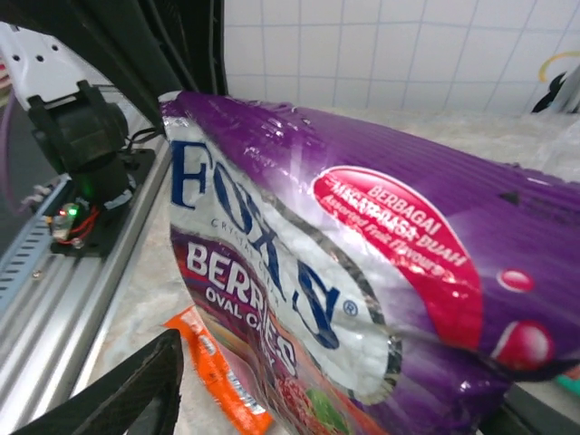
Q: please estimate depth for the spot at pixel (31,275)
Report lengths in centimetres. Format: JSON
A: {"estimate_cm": 39.0}
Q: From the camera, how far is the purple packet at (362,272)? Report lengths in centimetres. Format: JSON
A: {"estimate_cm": 5.6}
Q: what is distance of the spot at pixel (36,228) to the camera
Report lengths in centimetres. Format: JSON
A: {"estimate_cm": 43.8}
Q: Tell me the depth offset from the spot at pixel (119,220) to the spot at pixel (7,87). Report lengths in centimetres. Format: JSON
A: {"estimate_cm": 12.7}
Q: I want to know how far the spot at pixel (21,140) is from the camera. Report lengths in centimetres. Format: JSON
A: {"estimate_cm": 57.0}
